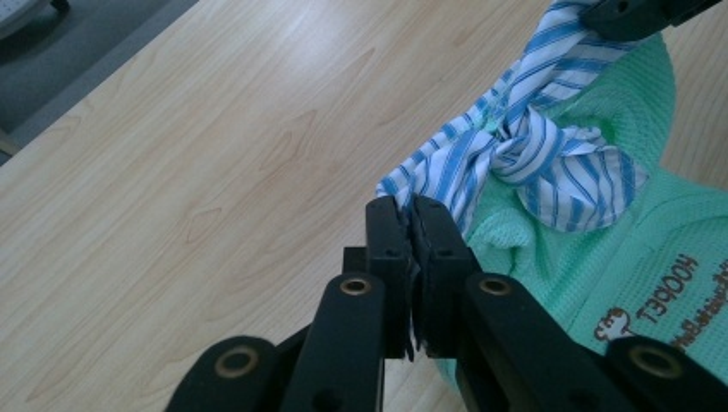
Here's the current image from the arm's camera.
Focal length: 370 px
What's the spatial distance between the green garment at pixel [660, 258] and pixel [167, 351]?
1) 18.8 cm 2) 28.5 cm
2) 28.5 cm
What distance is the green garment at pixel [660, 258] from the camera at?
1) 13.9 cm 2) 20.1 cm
2) 20.1 cm
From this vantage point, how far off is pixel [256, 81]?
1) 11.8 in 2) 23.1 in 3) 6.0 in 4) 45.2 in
1) 11.8 in
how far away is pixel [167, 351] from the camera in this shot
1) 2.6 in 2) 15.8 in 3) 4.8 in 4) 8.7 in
4) 8.7 in
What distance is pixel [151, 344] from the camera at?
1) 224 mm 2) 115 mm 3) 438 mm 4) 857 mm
1) 224 mm
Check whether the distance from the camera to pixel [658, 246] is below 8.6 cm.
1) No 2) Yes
1) No
